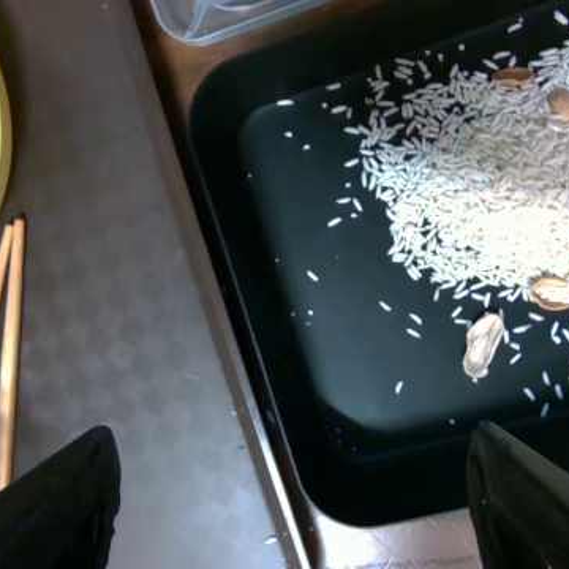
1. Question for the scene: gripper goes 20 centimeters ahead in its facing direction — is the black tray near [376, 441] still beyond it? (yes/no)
No
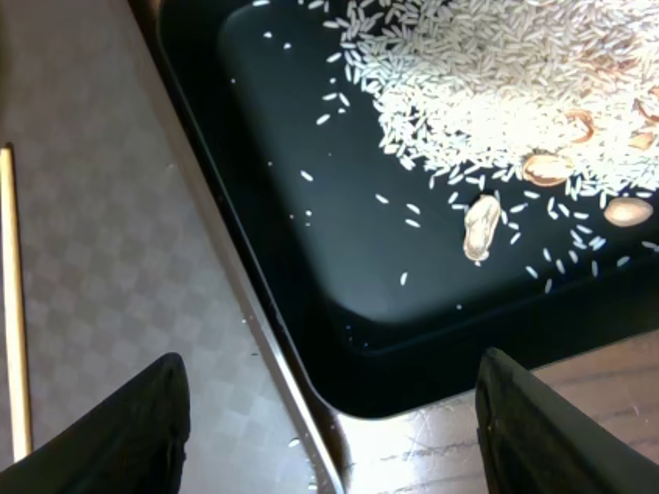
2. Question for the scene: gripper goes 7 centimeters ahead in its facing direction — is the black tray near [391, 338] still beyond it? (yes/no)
Yes
